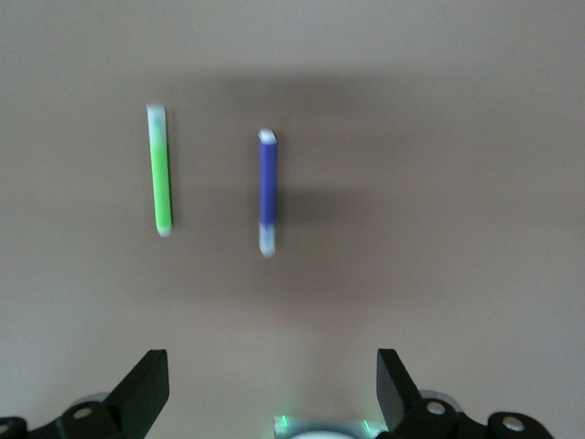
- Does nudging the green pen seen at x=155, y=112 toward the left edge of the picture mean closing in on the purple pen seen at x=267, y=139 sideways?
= no
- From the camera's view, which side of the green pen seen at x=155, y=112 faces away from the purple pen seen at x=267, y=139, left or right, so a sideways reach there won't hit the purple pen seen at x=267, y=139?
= left
